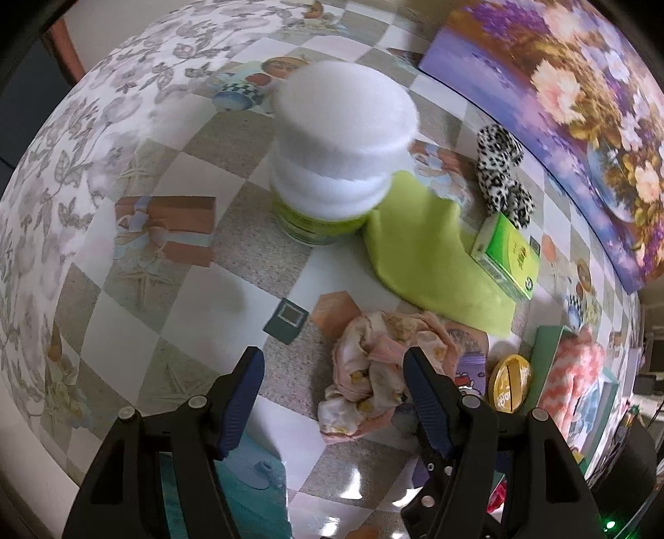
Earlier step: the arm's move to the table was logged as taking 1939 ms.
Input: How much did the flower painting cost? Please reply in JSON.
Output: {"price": null, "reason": "The photo doesn't show what the painting cost."}
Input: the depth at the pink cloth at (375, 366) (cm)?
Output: 12.9 cm.
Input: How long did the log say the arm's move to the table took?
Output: The log said the move to the table took 1939 ms.
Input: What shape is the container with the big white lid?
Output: Roughly cylindrical
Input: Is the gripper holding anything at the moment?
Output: No, the gripper doesn't appear to be holding anything.
